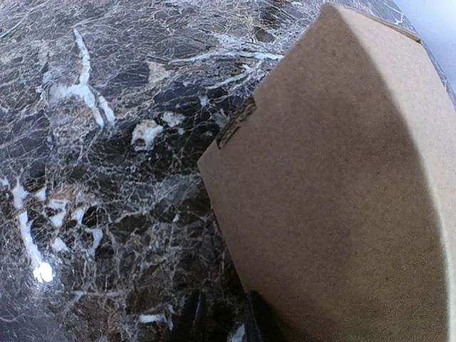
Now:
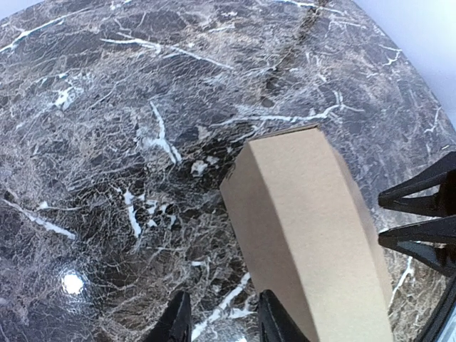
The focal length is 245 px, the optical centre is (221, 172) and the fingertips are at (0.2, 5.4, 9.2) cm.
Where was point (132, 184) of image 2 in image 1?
[26, 171]
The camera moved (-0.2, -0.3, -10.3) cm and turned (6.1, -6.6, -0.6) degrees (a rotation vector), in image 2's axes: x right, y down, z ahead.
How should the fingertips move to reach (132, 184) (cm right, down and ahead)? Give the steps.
Match in image 1: (26, 171)
Lens distortion: too large to triangulate
Estimated depth ≈ 19.7 cm
Right of the camera ≈ -7.5 cm
Down from the camera ≈ 1.1 cm
From the fingertips = (right, down, depth) - fingertips = (-7.5, 1.1, 19.7) - (0.2, 5.4, 9.2) = (-7.7, -4.3, 10.5) cm
If I closed now, would that point be between the fingertips? no
